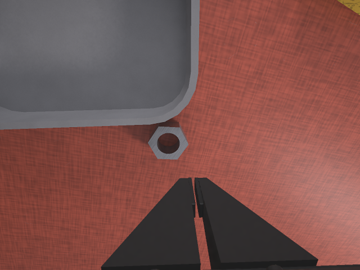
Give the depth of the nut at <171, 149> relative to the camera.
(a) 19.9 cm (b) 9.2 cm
a
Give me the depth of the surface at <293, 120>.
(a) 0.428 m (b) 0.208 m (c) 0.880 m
b
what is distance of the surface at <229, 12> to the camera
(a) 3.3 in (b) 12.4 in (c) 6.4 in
c
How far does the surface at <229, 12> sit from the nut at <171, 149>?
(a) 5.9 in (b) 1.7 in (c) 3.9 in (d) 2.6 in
a
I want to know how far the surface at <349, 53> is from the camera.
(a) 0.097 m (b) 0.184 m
b
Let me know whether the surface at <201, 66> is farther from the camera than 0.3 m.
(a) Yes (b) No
b
